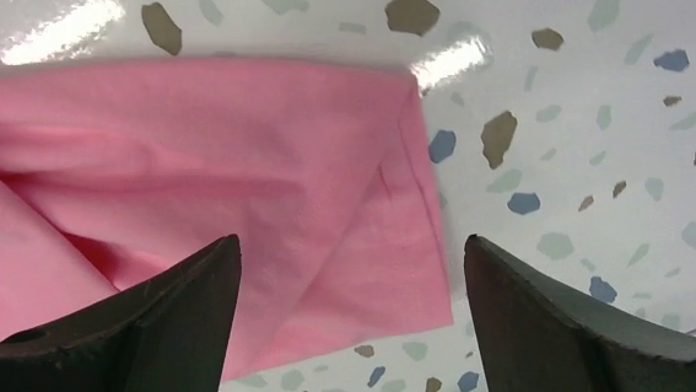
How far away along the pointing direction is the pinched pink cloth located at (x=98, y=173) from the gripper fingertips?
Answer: about 0.049 m
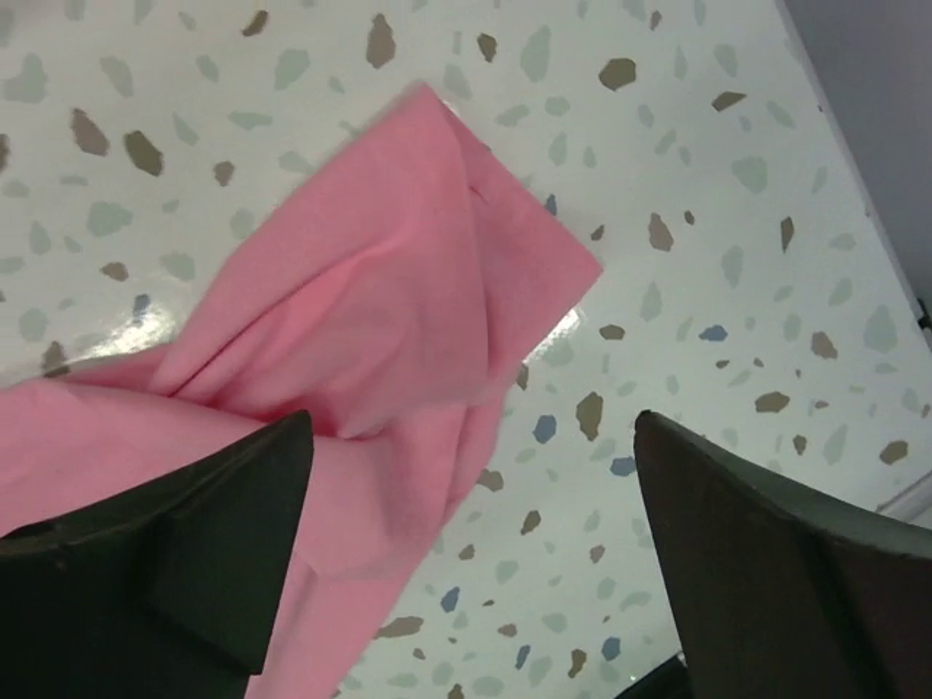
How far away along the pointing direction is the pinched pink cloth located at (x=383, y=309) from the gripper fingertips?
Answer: about 0.102 m
